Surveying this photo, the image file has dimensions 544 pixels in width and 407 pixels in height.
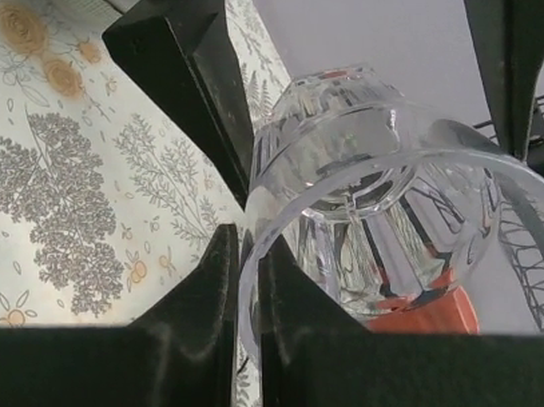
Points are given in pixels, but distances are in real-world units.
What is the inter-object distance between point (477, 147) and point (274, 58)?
0.560 metres

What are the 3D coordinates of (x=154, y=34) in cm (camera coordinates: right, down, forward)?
(-3.5, -5.0, 15.1)

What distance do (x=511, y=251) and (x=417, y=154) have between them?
0.058 m

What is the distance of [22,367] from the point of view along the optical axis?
33mm

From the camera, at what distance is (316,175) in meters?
0.115

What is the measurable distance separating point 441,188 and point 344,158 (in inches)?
2.10

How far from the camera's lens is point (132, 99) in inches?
15.86

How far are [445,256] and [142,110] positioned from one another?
30.5 centimetres

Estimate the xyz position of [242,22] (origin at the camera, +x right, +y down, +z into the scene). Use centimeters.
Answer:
(-3.4, -21.2, 60.0)

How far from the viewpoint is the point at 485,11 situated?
0.512ft

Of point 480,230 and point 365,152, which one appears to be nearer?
point 365,152

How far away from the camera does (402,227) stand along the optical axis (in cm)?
16.3

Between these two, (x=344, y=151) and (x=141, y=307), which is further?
(x=141, y=307)

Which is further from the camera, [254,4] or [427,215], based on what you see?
[254,4]

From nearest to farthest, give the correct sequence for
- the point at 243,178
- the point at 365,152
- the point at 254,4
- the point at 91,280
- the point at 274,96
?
the point at 365,152 < the point at 243,178 < the point at 91,280 < the point at 274,96 < the point at 254,4

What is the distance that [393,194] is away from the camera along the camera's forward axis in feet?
0.525

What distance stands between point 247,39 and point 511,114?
0.478 m

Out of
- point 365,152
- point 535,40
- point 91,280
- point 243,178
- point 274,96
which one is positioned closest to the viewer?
point 365,152

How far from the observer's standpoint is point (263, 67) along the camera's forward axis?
0.610 meters

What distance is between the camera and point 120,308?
33.6 cm

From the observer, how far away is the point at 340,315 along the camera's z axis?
8.6 cm

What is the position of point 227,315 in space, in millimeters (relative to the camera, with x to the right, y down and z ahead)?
(-7, 18, 85)

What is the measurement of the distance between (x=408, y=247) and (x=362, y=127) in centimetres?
5.4
